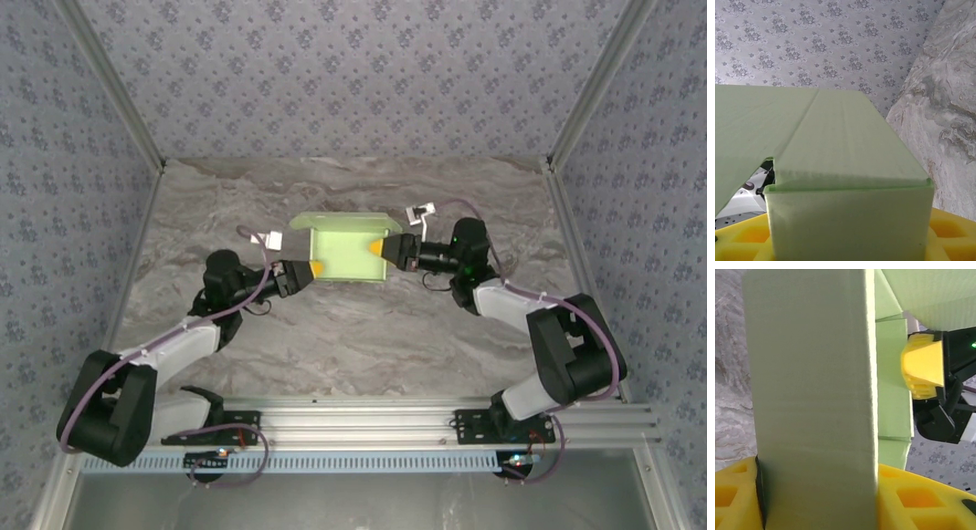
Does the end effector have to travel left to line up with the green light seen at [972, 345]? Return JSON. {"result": false}
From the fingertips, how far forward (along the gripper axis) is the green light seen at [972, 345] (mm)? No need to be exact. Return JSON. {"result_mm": 204}
